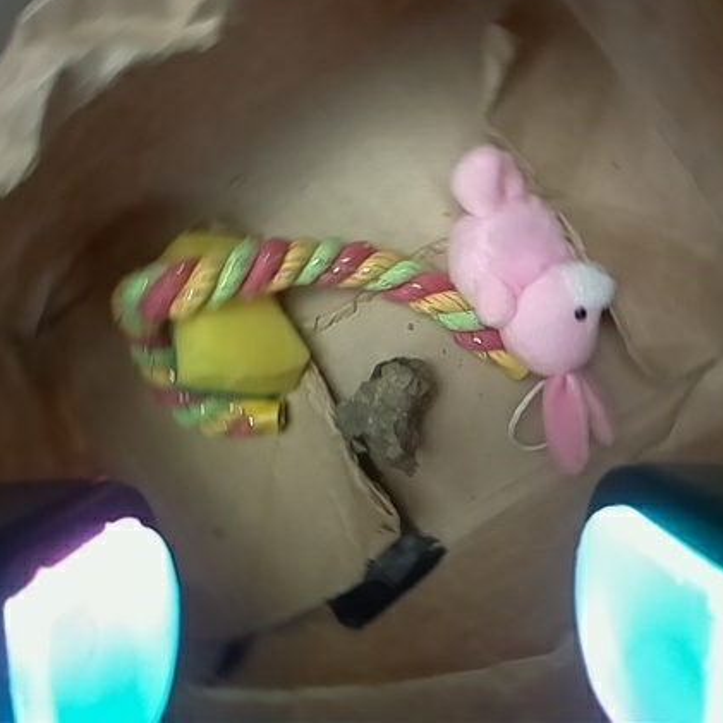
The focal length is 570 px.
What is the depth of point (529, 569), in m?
0.215
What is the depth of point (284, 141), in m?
0.222
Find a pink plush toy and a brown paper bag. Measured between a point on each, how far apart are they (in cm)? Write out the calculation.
Pink plush toy: at (516, 267), depth ≈ 18.6 cm
Brown paper bag: at (253, 66), depth ≈ 19.9 cm
Difference in the image plane ≈ 11.5 cm
Depth difference = 19.9 − 18.6 = 1.3 cm
Straight-line distance = √(difference in the image plane² + depth difference²) = √(11.5² + 1.3²) = 11.6 cm
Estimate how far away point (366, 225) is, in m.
0.225
